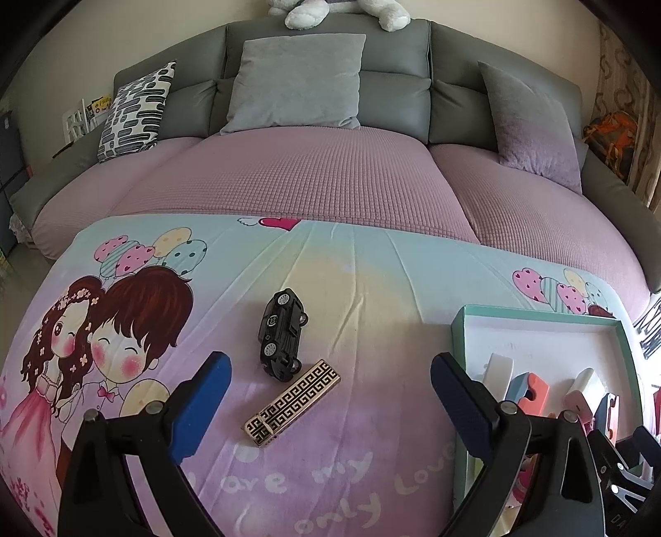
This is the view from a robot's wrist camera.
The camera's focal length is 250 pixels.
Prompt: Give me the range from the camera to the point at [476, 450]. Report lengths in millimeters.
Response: 64 mm.

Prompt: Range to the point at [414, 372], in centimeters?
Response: Around 19.0 cm.

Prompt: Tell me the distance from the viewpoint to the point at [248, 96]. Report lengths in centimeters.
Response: Its depth is about 55.6 cm.

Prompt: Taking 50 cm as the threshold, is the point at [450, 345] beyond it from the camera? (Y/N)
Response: N

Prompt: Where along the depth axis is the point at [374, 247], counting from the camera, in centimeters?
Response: Roughly 28.5 cm.

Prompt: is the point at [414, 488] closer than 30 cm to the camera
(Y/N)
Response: Y

